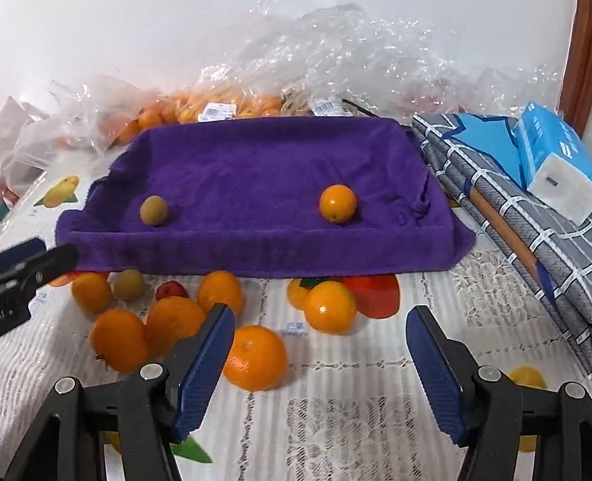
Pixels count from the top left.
How far is point (95, 280) from where the picture was taken (centimeters)?
Answer:
Roughly 20.9cm from the viewpoint.
Does point (360, 386) appear deeper in the image than point (304, 226)? Yes or no?
Answer:
no
How far is point (199, 128) from me, looking through this camera (centimeters)?
Answer:
Depth: 36.9cm.
Length of the straight line joining point (206, 166) and point (304, 226) (centimeters)?
Answer:
Estimated: 15.7cm.
Work out how far point (350, 185) is from the camera's viewpoint. In centimeters, please.
Answer:
I'd estimate 31.0cm.
How much distance separates the camera from point (206, 166) (centimeters)?
Answer:
Roughly 35.3cm.
